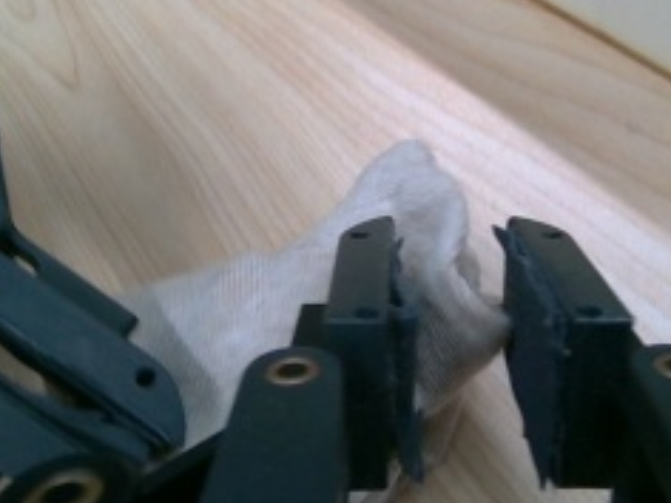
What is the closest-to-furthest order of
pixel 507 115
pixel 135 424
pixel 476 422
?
pixel 135 424 < pixel 476 422 < pixel 507 115

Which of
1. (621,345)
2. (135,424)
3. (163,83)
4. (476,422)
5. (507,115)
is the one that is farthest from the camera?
(163,83)

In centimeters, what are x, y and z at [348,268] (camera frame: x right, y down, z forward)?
(0.2, 0.2, 8.1)

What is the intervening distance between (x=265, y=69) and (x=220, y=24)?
3.2 cm

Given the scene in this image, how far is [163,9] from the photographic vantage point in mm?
222

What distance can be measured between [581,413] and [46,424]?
7.4 centimetres

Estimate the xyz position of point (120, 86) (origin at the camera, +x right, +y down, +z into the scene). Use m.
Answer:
(-0.068, -0.053, 0.204)

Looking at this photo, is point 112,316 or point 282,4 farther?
point 282,4

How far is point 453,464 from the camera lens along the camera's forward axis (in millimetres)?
122

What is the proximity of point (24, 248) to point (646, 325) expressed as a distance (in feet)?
0.397

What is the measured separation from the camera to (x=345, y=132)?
0.573ft

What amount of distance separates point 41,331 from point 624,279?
4.54 inches

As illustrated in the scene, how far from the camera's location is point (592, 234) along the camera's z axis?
0.142 metres

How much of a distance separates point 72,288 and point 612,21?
0.151m

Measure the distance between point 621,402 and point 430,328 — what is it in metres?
0.028

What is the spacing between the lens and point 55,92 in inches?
8.22

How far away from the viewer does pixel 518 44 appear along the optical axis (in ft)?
0.590

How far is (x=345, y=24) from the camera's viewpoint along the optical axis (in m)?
0.200

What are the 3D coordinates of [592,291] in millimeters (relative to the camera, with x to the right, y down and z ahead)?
(31, 5, 71)

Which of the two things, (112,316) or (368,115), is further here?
(368,115)

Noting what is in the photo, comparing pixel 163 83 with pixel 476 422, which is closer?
pixel 476 422

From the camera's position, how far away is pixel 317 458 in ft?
0.174

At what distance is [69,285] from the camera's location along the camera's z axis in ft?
0.358
